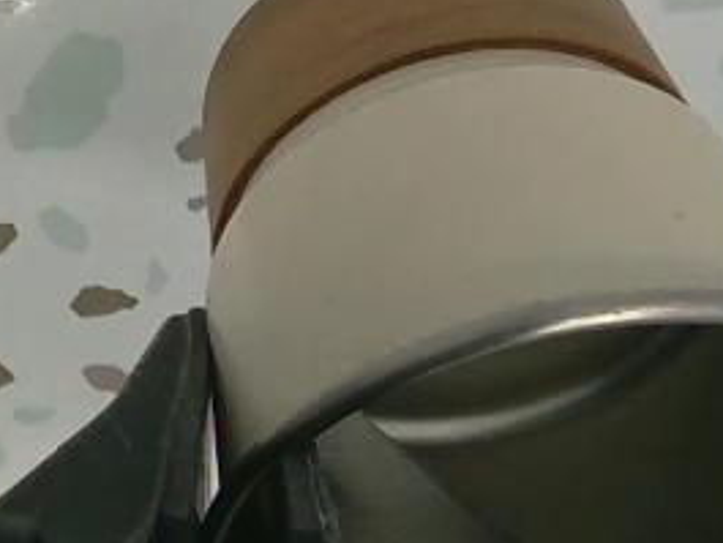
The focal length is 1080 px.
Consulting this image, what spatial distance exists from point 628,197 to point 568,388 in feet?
0.18

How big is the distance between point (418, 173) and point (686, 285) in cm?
2.7

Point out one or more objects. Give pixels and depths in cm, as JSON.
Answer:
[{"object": "tan cup", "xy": [451, 203], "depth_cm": 10.4}]

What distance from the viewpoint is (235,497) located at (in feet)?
0.34

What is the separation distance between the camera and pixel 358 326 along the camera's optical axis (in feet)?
0.33

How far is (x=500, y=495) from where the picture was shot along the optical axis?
15.6 cm

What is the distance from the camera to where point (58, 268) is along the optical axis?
0.21m

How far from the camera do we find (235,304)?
119 mm

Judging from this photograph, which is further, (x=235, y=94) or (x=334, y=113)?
(x=235, y=94)

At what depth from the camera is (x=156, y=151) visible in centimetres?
20.2

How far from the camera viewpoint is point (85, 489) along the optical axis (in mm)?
87

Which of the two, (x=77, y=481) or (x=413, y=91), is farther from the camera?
(x=413, y=91)

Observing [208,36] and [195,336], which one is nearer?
[195,336]

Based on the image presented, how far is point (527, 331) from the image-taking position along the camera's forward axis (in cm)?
9.2

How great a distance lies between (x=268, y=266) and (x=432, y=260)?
0.86 inches

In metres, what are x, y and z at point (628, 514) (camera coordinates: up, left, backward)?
(-0.032, -0.035, -0.146)

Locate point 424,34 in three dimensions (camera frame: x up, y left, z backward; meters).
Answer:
(0.028, -0.007, -0.126)
